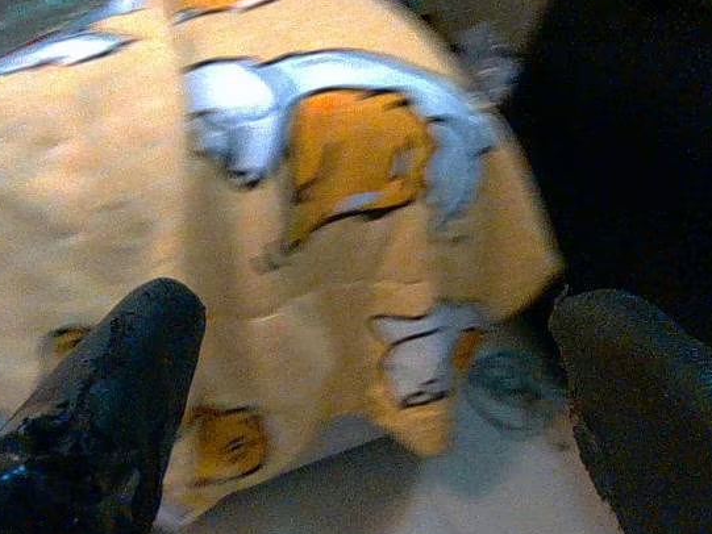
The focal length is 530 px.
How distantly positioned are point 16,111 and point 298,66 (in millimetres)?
210

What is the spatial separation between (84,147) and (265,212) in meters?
0.136

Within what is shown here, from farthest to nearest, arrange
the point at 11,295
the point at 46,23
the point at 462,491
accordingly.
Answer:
the point at 462,491
the point at 46,23
the point at 11,295

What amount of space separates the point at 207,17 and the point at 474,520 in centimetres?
75.1

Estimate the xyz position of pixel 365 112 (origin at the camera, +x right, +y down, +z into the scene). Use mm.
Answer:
(7, -126, 443)

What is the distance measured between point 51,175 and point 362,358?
1.115 feet

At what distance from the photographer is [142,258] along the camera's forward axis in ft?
1.265

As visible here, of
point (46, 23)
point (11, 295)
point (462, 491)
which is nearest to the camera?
point (11, 295)

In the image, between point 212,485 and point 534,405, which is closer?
point 212,485

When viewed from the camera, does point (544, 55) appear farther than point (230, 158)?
Yes

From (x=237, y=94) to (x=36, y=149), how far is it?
0.147m

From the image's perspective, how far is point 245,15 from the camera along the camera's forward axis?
1.620 feet

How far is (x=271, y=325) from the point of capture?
0.471m

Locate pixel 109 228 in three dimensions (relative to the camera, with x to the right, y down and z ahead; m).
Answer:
(-0.173, -0.027, 0.371)

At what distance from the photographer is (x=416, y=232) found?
0.489 meters

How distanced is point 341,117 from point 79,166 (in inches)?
7.80

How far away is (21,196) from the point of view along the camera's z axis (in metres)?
0.345

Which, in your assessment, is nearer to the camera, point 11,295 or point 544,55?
point 11,295

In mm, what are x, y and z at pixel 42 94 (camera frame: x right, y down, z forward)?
(-216, -119, 363)

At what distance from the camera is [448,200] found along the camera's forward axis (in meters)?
0.506

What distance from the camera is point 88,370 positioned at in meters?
0.066

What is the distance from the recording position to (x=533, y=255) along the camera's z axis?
0.621 m

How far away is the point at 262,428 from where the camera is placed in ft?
1.693
